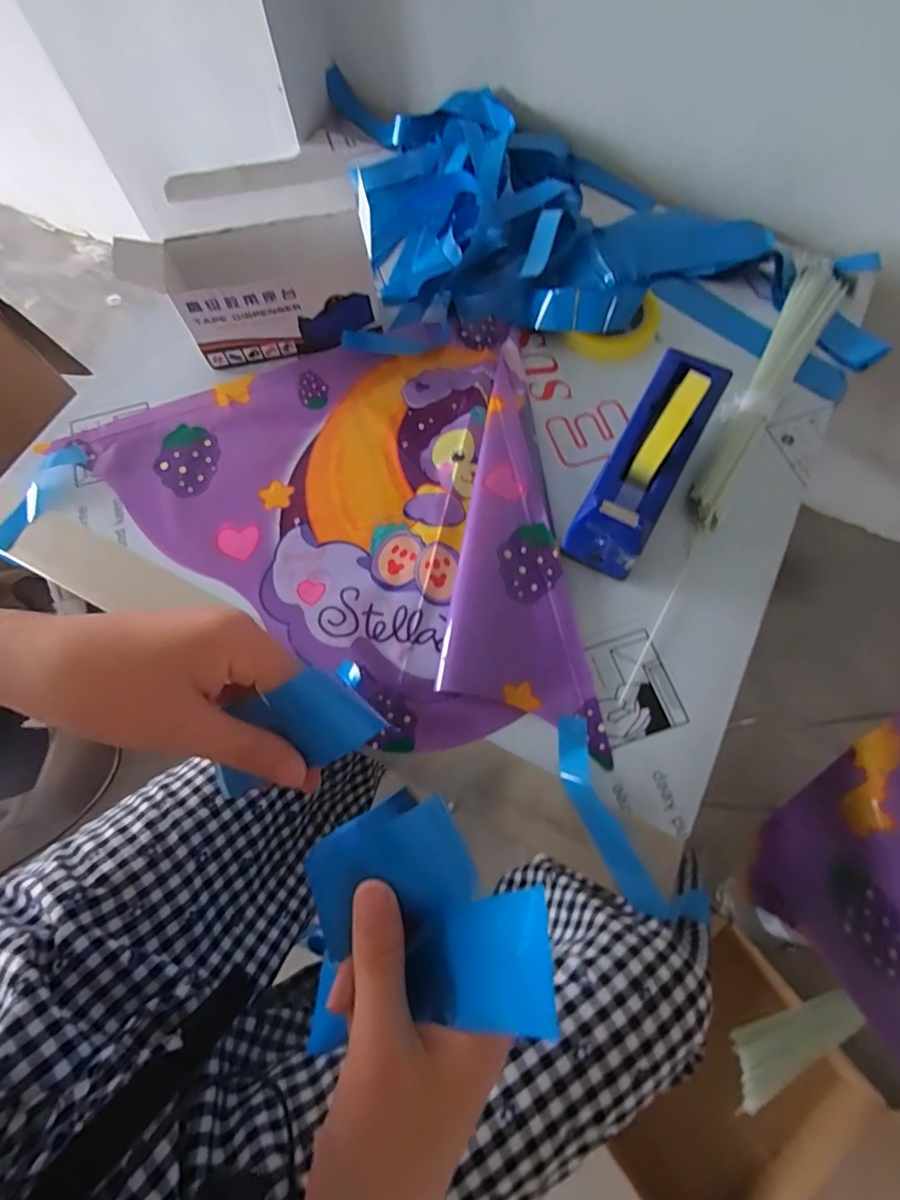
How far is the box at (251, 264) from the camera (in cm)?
57.7
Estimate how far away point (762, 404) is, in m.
0.56
